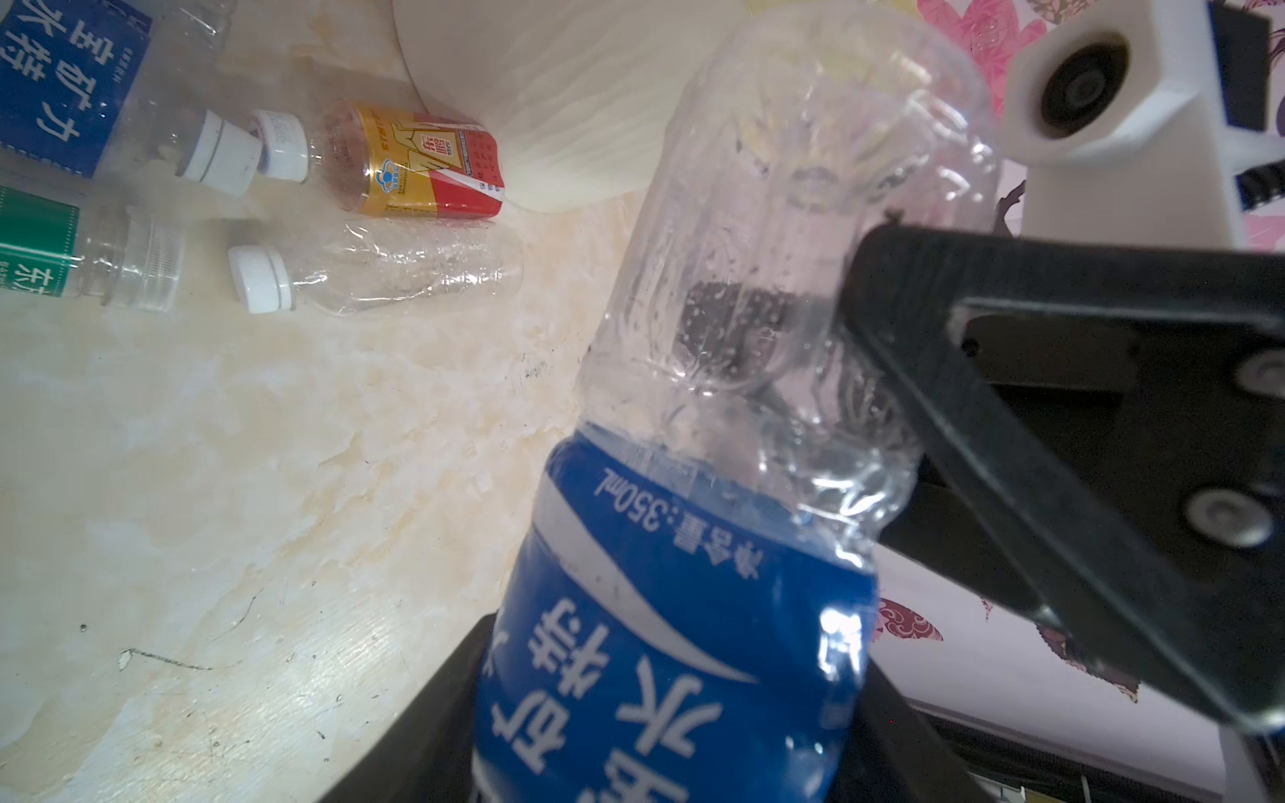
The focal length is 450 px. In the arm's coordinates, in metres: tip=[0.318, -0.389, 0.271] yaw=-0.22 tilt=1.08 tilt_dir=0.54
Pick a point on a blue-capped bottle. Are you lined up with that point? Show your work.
Blue-capped bottle: at (675, 664)
Where the gripper would land if lowered straight down: (257, 541)
Offset right in the image ~ -0.028 m, ignoring height (the point only appears right of the landing spot because of the viewpoint)
Offset up in the image ~ 0.009 m, ignoring height (the point only appears below the landing spot because of the viewpoint)
Image right, in the arm's axes = (cos(yaw), sin(yaw)) = (cos(-0.22), sin(-0.22)) = (0.976, -0.218)
Image up, in the arm's axes = (-sin(yaw), cos(yaw)) = (0.218, 0.976)
Move = offset right * image right + offset up * image up = -0.028 * (0.976, -0.218) + 0.009 * (0.218, 0.976) = (-0.025, 0.015) m
Target = tip + move = (0.318, -0.389) + (-0.025, 0.015) = (0.293, -0.374) m
Length of the move = sqrt((-0.025)**2 + 0.015**2) = 0.029 m
Lined up (within 0.02 m)? 0.029 >= 0.02, so no
